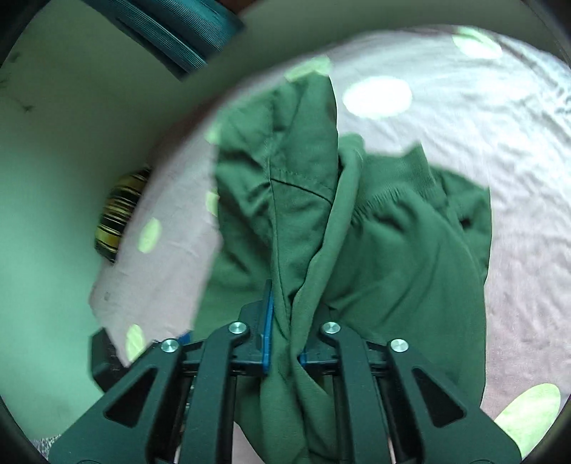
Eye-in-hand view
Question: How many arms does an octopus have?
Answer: Eight arms

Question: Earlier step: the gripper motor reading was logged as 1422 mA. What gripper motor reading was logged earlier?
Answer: The logged gripper motor reading was 1422 mA.

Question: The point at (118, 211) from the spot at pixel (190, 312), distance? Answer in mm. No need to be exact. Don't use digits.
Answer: six hundred twenty-eight millimetres

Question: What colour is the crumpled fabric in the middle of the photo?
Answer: The fabric is dark green.

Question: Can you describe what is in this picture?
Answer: A black gripper is at a bunched-up dark green piece of fabric above a pale, spotted sheet, with a green wall to the left.

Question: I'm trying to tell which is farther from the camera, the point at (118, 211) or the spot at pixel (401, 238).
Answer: the point at (118, 211)

